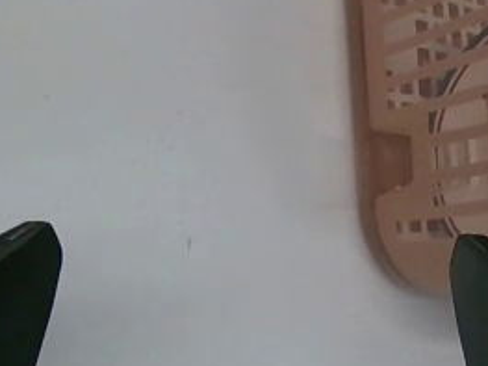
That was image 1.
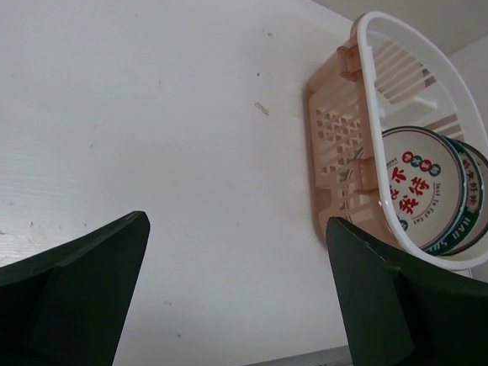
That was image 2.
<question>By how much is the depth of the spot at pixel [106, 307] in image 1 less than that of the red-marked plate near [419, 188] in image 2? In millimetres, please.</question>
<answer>107 millimeters</answer>
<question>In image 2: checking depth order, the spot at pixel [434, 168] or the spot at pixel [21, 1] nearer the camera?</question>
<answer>the spot at pixel [21, 1]</answer>
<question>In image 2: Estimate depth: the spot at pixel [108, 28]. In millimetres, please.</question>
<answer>about 453 millimeters</answer>
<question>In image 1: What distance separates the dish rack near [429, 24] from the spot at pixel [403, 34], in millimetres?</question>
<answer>about 25 millimeters</answer>
